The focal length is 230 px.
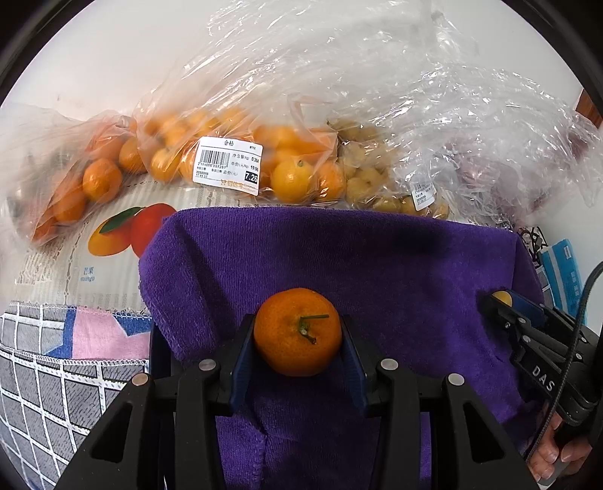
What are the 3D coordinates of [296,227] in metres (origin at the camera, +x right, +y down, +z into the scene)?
(-0.001, -0.019, 0.127)

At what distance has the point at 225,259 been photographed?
122mm

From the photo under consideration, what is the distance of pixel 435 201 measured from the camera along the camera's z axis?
0.173m

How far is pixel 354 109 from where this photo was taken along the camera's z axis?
6.05 inches

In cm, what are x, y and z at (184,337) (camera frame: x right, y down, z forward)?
(-5.2, 3.5, 9.4)

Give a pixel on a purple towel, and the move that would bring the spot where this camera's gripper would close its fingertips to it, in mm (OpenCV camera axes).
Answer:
(377, 264), offset (53, -33, 17)

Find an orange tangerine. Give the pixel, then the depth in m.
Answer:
(298, 341), 0.088 m

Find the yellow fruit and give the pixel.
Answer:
(503,298)

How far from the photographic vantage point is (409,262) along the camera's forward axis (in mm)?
153

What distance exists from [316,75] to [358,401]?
0.194m

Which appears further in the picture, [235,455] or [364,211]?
[364,211]

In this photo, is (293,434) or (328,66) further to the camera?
(328,66)

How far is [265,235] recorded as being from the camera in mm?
124

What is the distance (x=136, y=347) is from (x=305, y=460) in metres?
0.116

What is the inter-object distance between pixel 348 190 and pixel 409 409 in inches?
6.14

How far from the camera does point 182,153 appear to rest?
15.1 centimetres

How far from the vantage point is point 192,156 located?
14.9 cm

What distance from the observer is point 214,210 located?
0.118 m

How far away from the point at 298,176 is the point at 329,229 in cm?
4.6

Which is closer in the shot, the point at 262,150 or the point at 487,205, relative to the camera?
the point at 262,150
